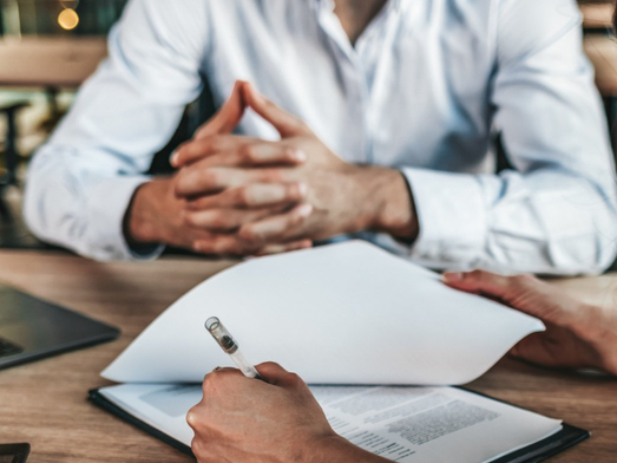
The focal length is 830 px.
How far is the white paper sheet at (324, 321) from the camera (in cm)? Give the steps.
Edge pixels: (149, 324), (543, 330)
Physical size ~ 34.6 cm
Size in the image = sqrt((543 - 149)**2 + (330 - 324)**2) = 394 px
Depth = focal length * physical size / size in the image = 830 * 34.6 / 394 = 72.9 cm
